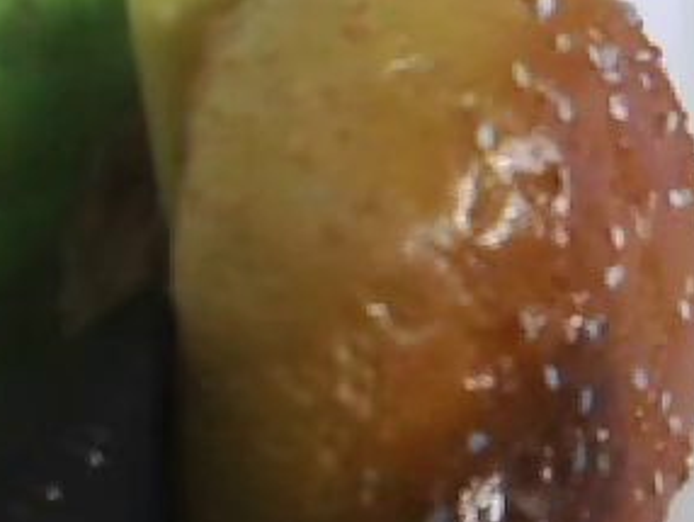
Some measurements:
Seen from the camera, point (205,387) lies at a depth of 107 mm.
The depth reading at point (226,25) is 111 mm.
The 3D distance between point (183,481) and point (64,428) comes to 24 mm.
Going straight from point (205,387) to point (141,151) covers 30 mm.
